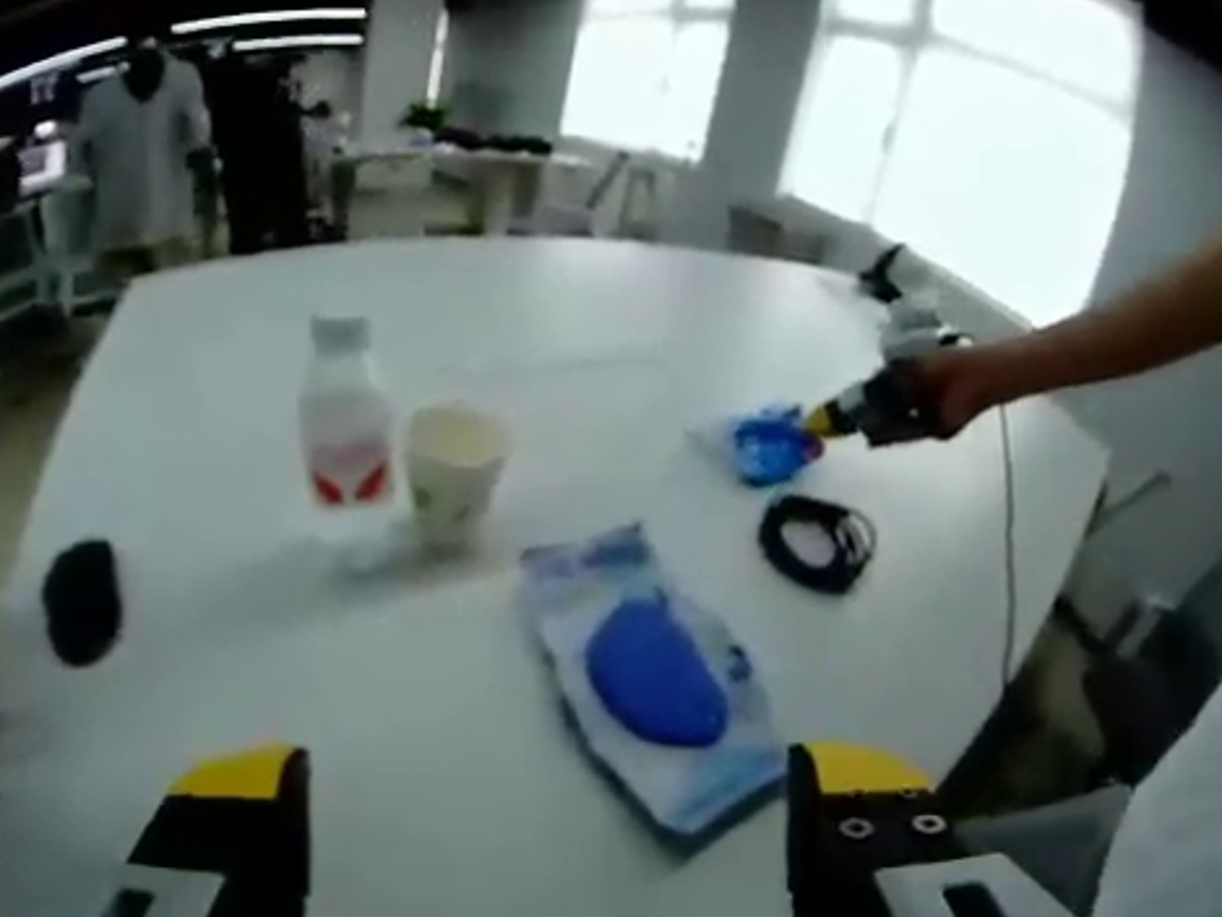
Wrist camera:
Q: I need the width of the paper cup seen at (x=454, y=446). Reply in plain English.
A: The paper cup seen at (x=454, y=446) has a width of 57 millimetres.
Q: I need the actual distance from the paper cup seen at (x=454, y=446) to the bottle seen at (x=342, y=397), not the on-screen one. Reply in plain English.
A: Between the paper cup seen at (x=454, y=446) and the bottle seen at (x=342, y=397), the distance is 89 millimetres.
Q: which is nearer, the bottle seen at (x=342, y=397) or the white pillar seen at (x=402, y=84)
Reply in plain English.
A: When the bottle seen at (x=342, y=397) and the white pillar seen at (x=402, y=84) are compared by distance to the camera, the closer is the bottle.
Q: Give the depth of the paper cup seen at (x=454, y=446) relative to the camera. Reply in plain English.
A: The depth of the paper cup seen at (x=454, y=446) is 350 millimetres.
